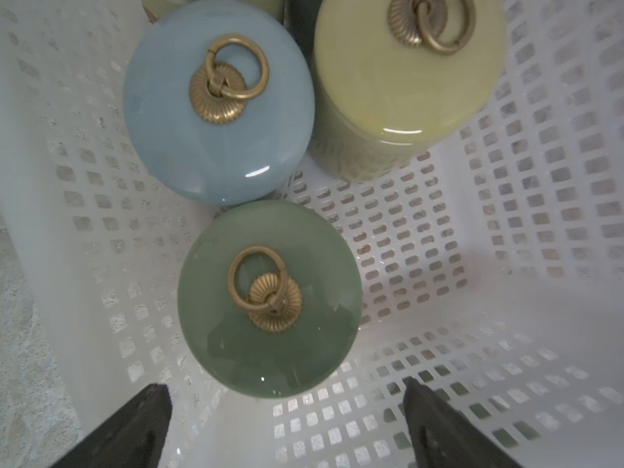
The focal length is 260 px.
Q1. Could you estimate how far the canister near (x=219, y=98) is from the fingertips of the gripper (m)? Answer in JSON.
A1. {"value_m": 0.105}

Q2. Could you estimate how far the white basket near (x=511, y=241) is from the fingertips of the gripper (m)? Answer in JSON.
A2. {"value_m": 0.181}

